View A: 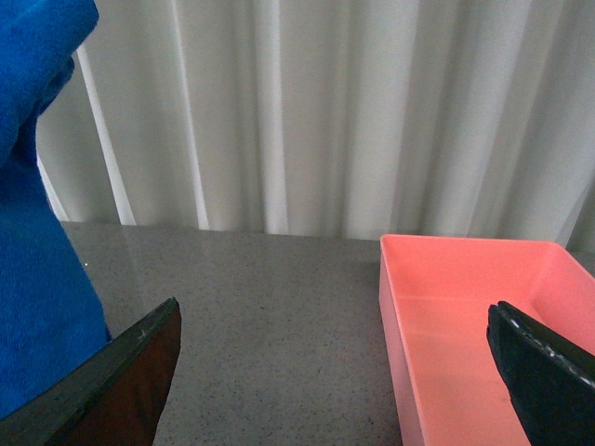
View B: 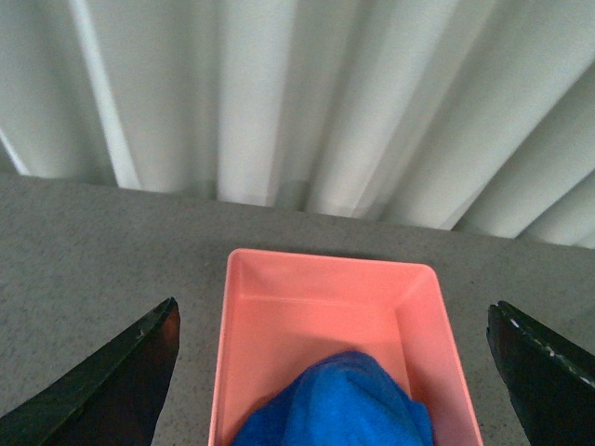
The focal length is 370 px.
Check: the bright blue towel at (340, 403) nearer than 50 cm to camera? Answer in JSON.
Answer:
{"result": true}
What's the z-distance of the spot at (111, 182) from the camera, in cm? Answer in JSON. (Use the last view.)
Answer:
{"result_cm": 59.3}
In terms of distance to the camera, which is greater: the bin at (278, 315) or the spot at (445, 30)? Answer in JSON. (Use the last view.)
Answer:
{"result": "bin at (278, 315)"}
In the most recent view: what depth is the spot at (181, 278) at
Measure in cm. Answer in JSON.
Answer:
{"result_cm": 49.2}
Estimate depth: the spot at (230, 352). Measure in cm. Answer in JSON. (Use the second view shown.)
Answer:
{"result_cm": 44.3}
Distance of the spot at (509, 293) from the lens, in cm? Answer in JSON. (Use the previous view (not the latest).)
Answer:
{"result_cm": 54.7}
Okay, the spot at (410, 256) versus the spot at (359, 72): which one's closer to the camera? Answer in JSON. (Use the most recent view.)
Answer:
{"result": "spot at (359, 72)"}
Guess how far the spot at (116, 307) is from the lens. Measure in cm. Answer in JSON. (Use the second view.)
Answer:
{"result_cm": 45.2}
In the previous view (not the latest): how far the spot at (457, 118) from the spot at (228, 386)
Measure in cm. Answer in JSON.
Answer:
{"result_cm": 52.7}
